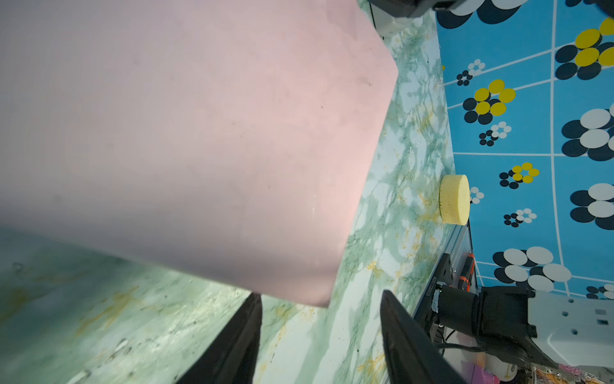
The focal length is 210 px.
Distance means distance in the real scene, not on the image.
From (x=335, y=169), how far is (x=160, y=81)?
0.228ft

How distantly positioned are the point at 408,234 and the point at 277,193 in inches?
12.13

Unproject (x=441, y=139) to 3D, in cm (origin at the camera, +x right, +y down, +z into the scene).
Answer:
(26.3, -7.9, 46.5)

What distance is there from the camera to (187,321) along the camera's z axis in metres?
0.125

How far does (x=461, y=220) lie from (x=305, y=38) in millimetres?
473

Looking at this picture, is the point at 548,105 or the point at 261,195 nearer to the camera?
the point at 261,195

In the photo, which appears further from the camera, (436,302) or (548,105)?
(548,105)

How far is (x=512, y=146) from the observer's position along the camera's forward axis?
497 mm

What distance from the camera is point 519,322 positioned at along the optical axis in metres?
0.289

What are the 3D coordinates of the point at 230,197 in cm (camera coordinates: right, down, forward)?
(-3.0, 0.6, 7.2)

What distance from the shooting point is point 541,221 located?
1.677 feet

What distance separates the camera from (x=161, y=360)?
0.116 meters

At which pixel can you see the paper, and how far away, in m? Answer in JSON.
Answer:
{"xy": [199, 132], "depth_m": 0.066}

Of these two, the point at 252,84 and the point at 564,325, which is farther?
the point at 564,325

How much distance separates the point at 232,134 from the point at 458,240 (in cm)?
60.9

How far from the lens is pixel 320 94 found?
0.095 metres

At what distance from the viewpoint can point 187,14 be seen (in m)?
0.064

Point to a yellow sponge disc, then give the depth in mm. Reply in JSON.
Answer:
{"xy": [454, 199], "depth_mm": 427}

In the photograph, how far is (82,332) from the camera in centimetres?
9.7
